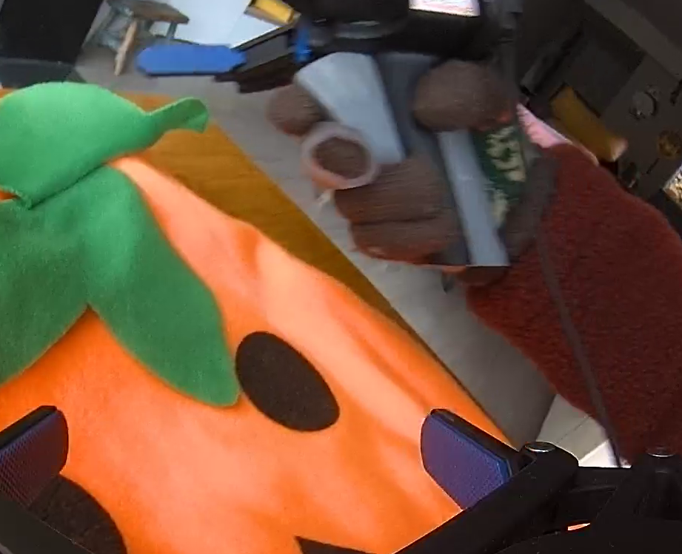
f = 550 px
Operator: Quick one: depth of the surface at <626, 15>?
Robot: Roughly 566.0 centimetres
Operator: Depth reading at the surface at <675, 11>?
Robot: Roughly 454.2 centimetres
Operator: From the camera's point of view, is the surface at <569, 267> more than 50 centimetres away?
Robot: Nope
